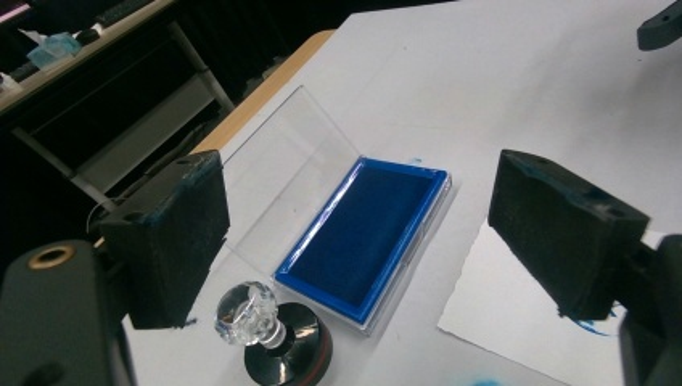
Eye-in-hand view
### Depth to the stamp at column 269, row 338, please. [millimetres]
199 mm

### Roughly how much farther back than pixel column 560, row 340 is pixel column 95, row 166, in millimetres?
1282 mm

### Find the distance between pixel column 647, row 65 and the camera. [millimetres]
293 mm

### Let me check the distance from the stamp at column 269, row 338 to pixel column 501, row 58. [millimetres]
357 mm

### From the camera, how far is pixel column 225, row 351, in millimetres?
251 mm

